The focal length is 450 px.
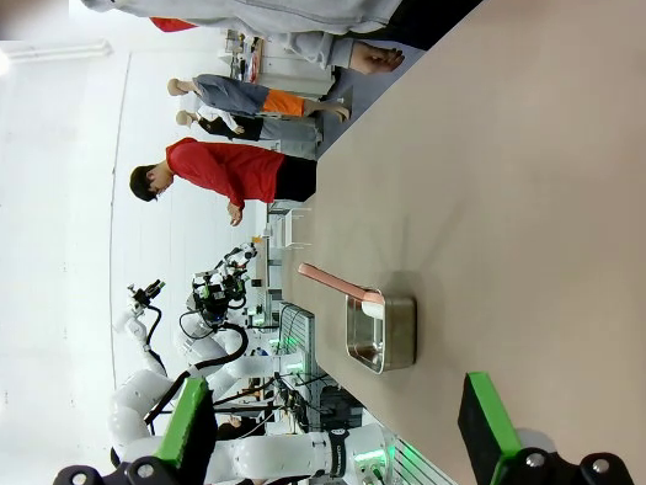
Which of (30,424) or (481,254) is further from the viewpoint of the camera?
(30,424)

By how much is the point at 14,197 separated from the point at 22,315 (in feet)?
4.014

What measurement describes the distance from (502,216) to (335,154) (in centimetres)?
69.2

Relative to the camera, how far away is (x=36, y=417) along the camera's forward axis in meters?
3.765

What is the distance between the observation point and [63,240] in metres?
4.054

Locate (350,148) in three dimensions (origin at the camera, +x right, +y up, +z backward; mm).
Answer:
(58, 208, -971)

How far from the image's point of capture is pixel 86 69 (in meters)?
4.235

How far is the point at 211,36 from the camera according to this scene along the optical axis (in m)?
4.720

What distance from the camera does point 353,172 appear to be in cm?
94.2

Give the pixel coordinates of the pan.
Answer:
(382, 334)

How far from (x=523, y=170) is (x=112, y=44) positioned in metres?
5.158

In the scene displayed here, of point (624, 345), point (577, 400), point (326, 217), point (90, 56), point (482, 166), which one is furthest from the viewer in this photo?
point (90, 56)

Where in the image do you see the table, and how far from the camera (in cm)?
[564,188], 35.3 cm

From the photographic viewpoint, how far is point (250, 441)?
982 millimetres

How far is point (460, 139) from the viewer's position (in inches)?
20.76

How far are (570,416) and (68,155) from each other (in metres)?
4.896

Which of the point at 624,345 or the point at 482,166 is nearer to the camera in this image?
the point at 624,345

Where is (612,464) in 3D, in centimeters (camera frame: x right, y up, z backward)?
(7.1, -5.4, -8.4)

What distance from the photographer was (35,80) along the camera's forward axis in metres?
4.024
